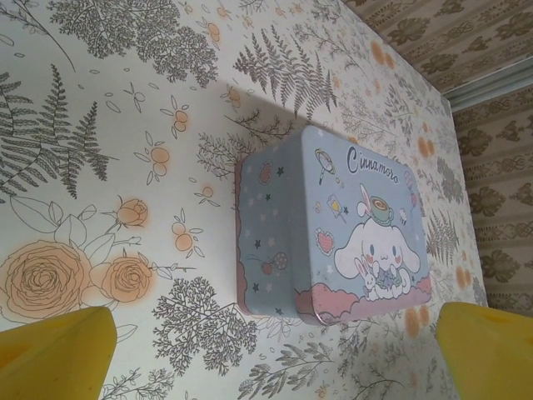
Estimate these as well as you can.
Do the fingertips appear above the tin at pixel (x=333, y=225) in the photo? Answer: no
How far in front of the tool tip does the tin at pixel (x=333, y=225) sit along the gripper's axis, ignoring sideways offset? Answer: 0.115 metres
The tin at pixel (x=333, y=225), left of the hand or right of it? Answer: right
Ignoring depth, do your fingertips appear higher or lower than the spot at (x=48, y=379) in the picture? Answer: higher
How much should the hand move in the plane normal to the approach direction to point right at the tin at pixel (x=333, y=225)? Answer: right: 0.040 metres, down: 0.036 metres
